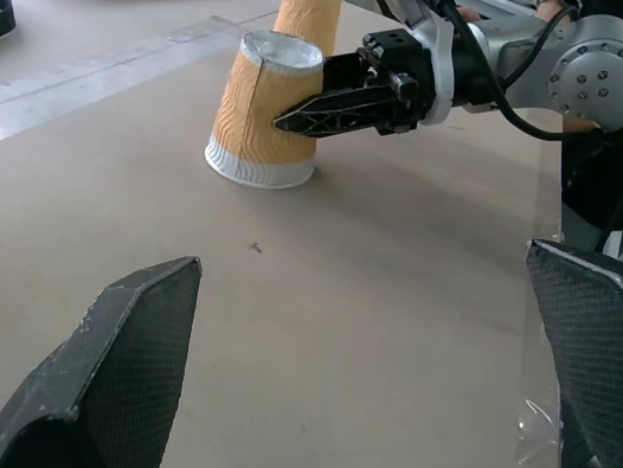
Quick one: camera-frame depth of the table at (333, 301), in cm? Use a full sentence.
From the lens, the table at (333, 301) is about 24.6 cm away.

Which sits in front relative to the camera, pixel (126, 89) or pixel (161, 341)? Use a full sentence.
In the comparison between pixel (126, 89) and pixel (161, 341), the closer to the camera is pixel (161, 341).

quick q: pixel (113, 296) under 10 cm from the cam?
Yes

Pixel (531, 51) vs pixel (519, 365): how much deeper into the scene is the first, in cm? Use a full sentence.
Relative to the camera, pixel (531, 51) is deeper than pixel (519, 365) by 5.0 cm.

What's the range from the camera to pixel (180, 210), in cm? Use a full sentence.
Pixel (180, 210) appears at a camera distance of 27.4 cm.

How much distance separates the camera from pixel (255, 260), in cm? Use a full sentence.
The distance from the camera to pixel (255, 260) is 25.6 cm.

